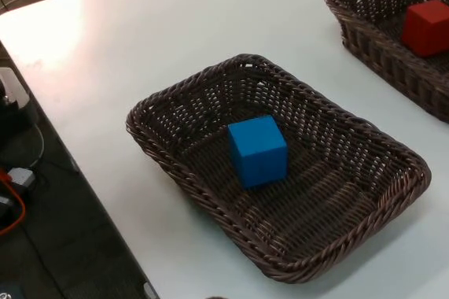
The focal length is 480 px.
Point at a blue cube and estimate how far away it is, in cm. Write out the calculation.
Location: (258, 149)
Edges: (251, 119), (267, 183)
Span in pixels = sqrt((267 - 251)^2 + (183 - 119)^2) = 66 px
Actual span: about 7.0 cm
Depth = focal length * actual span / span in pixels = 480 * 7.0 / 66 = 50.9 cm
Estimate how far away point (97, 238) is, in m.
1.50
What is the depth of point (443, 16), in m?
0.61
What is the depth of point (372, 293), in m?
0.43
